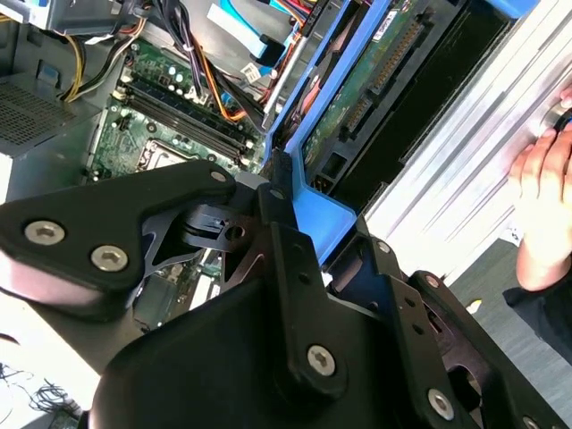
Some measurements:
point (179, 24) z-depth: 29.7 cm
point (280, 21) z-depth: 36.1 cm
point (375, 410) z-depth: 6.7 cm
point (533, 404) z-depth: 8.3 cm
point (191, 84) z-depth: 37.5 cm
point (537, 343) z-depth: 175.8 cm
